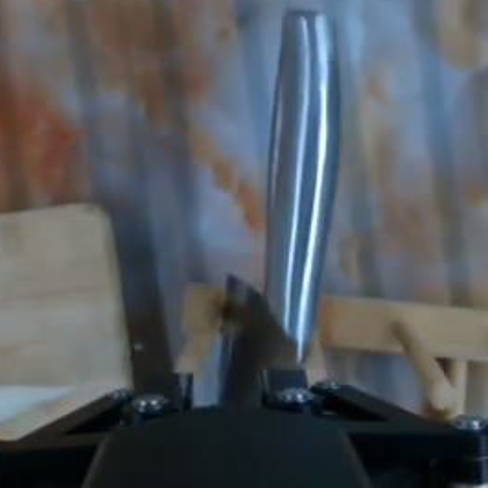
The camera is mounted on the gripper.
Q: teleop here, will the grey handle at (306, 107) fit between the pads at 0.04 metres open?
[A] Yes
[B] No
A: [A] Yes
